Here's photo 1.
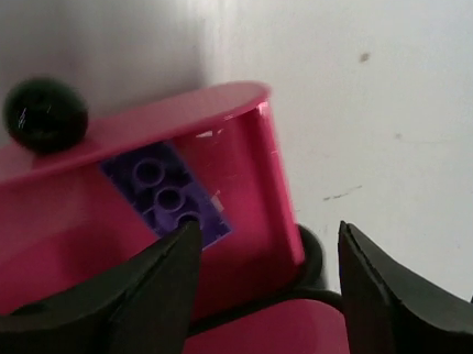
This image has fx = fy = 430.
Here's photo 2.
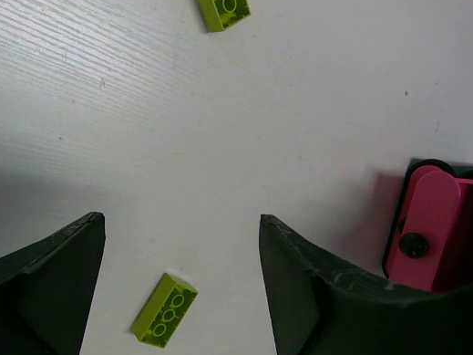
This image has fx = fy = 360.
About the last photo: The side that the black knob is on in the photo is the right.
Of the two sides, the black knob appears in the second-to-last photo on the left.
